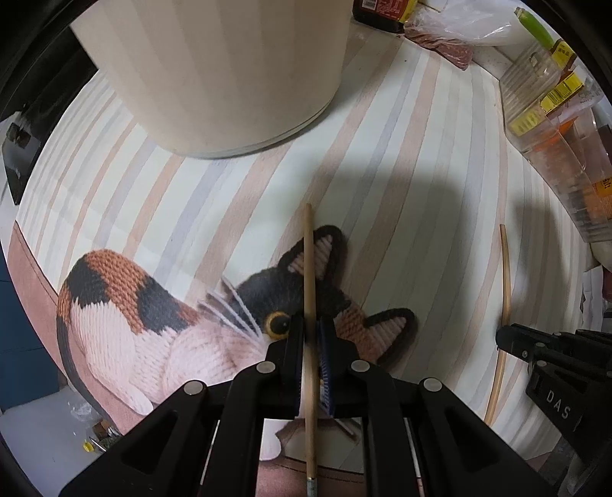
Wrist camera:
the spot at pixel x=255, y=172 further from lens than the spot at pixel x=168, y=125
yes

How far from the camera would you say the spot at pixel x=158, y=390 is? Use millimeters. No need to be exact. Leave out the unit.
117

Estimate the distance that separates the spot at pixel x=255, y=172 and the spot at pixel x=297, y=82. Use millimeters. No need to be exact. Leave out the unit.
61

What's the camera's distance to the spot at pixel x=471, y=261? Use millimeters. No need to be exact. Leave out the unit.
135

